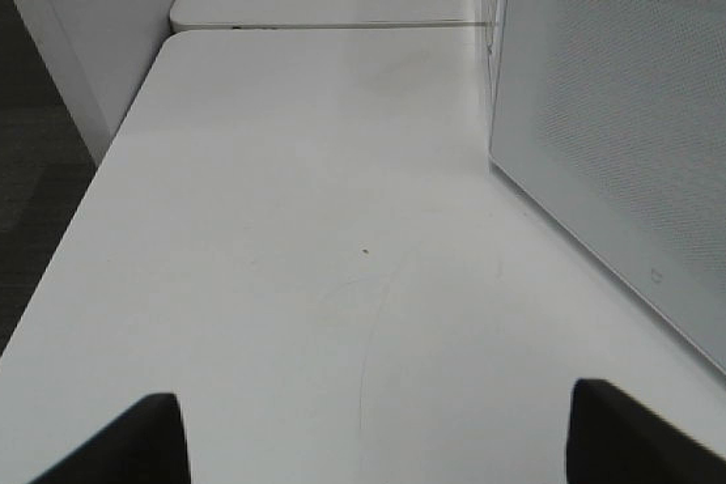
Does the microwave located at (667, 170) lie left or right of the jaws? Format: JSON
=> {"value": "right"}
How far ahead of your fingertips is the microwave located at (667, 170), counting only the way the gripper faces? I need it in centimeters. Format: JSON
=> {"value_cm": 26.8}
